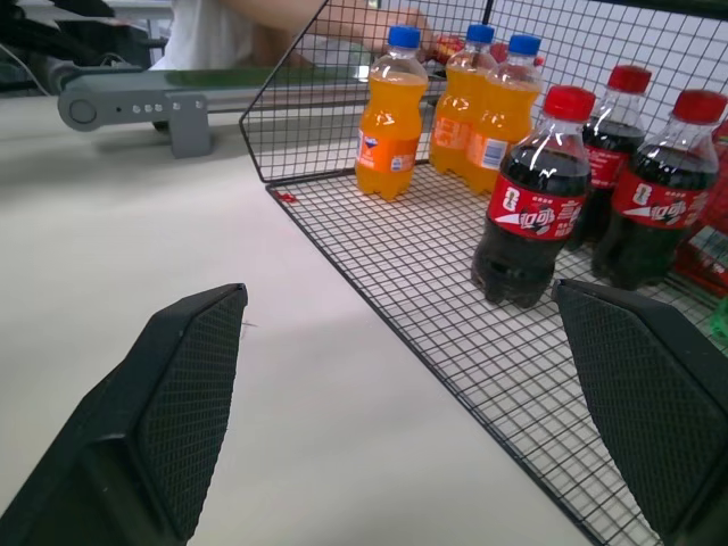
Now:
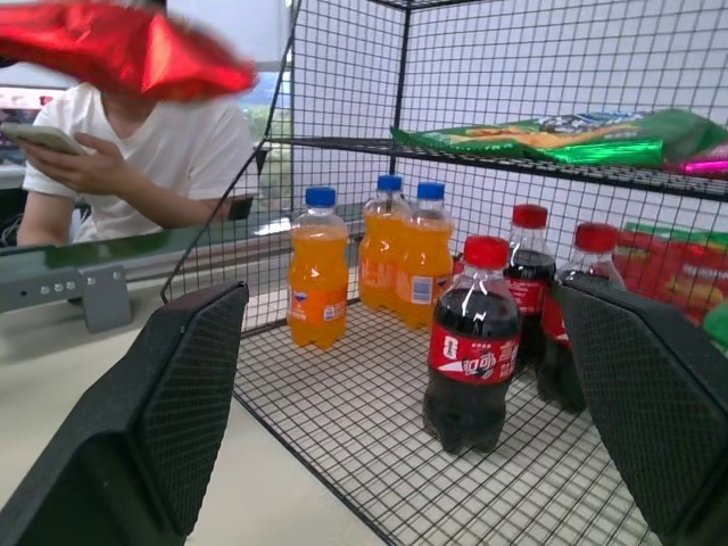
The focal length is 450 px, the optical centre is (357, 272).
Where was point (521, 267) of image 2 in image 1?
[605, 137]
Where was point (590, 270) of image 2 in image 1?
[683, 146]
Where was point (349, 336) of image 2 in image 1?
[413, 192]
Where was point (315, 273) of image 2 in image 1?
[388, 120]
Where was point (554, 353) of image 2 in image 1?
[618, 227]
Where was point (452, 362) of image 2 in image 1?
[509, 214]
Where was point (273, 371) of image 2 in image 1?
[336, 211]
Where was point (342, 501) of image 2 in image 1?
[386, 322]
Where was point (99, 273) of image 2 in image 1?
[184, 99]
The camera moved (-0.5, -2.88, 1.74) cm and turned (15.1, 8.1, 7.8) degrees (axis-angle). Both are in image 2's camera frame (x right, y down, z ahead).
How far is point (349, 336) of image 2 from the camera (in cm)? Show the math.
Same point in image 1: (413, 192)
Lens distortion: small
With the camera's turn undone = (413, 192) rotated by (-15.1, -8.1, -7.8) degrees = (346, 309)
Parallax in y = 309 − 336 = -27 px
Pixels from centre = 309 − 272 = 37 px
Depth = (focal length × move down − pixels from centre × move ahead) ÷ parallax = (450 × (-2.88) − 37 × 1.74) ÷ (-27) = (-1296 − 64.38) ÷ (-27) = -1360.38 ÷ (-27) = 50.4 cm
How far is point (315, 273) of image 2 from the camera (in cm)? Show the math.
Same point in image 1: (388, 120)
Lens distortion: small
With the camera's turn undone = (388, 120) rotated by (-15.1, -8.1, -7.8) degrees = (312, 245)
Parallax in y = 245 − 273 = -28 px
Pixels from centre = 245 − 272 = -27 px
Depth = (focal length × move down − pixels from centre × move ahead) ÷ parallax = (450 × (-2.88) − (-27) × 1.74) ÷ (-28) = (-1296 − (-46.98)) ÷ (-28) = -1249.02 ÷ (-28) = 44.6 cm
